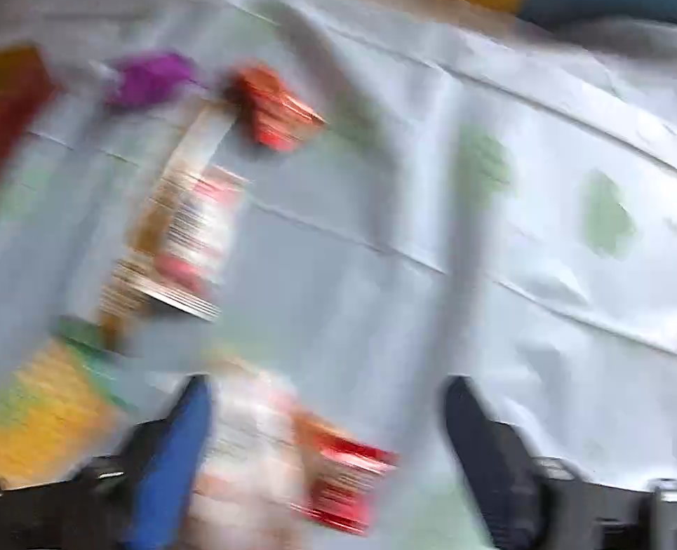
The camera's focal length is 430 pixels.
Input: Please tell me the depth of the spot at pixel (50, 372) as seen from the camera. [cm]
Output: The depth is 15.6 centimeters.
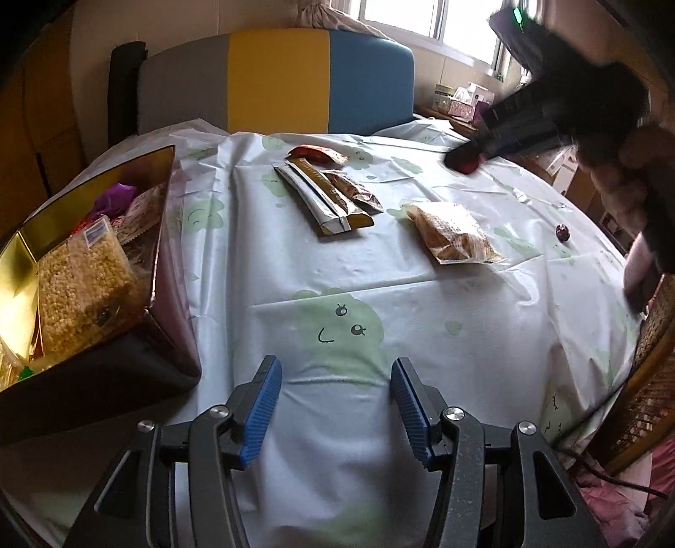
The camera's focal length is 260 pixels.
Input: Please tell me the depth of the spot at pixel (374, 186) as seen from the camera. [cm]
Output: The depth is 27.3 centimeters.
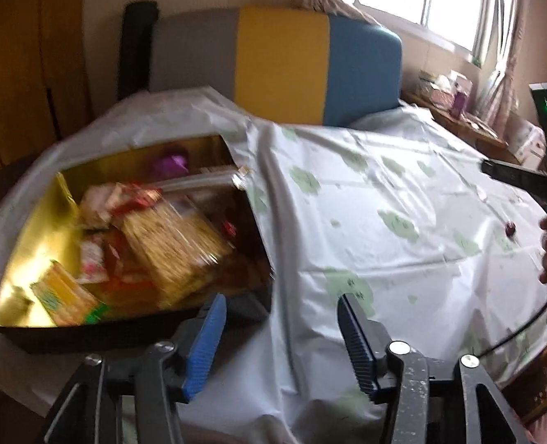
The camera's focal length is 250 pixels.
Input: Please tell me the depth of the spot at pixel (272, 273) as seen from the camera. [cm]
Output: The depth is 17.1 centimeters.
